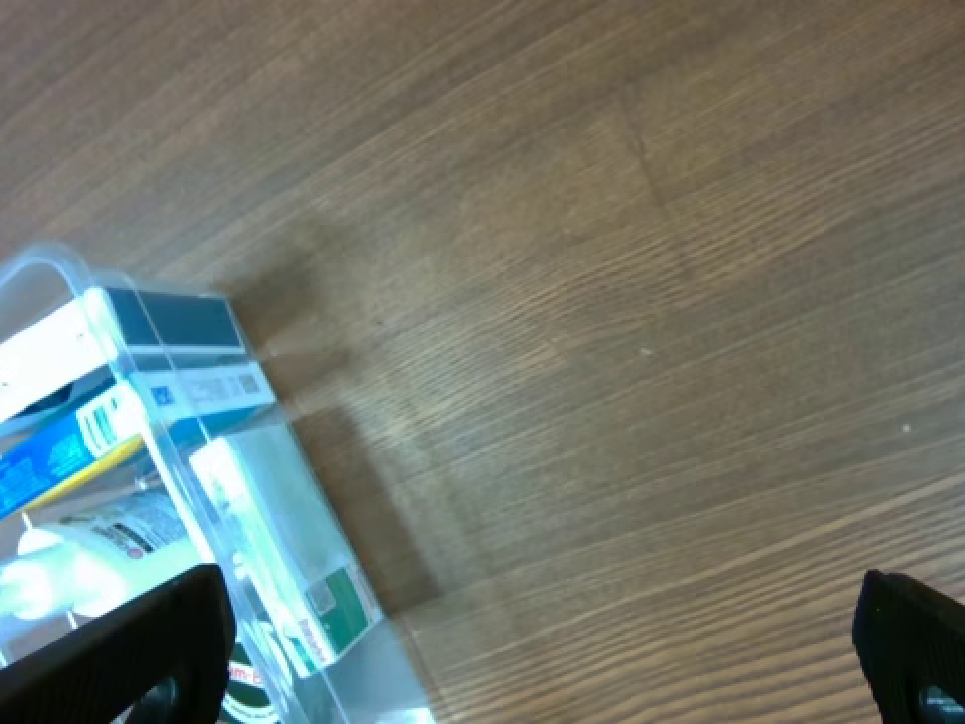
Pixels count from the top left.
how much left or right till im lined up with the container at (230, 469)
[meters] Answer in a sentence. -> Compared with the fingertips, the container at (230, 469) sits off to the side by 0.158 meters left.
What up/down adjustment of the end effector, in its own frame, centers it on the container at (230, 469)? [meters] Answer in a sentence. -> For the arm to point straight at the container at (230, 469), its up/down shift in gripper coordinates is 0.104 meters down.
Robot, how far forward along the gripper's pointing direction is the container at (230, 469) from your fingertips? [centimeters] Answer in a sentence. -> The container at (230, 469) lies ahead of the gripper tips, along the gripper axis, by 18.5 centimeters.
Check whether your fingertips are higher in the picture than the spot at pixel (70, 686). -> Yes.
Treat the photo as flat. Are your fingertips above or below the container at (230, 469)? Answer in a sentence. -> The fingertips appear below the container at (230, 469) in the photo.
